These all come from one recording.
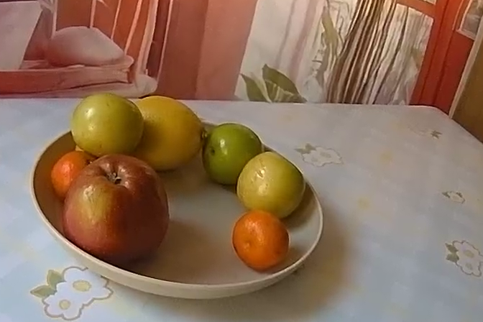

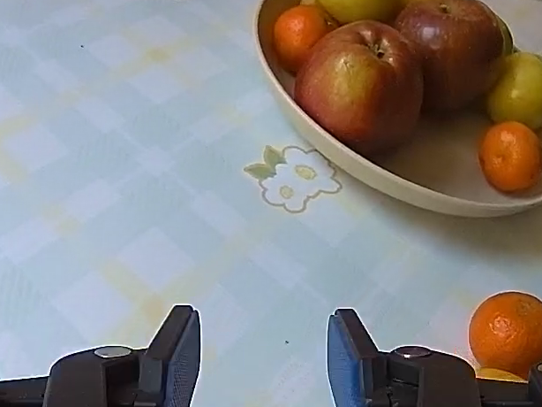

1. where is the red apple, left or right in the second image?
right
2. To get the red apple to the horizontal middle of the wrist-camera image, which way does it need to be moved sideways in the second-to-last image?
right
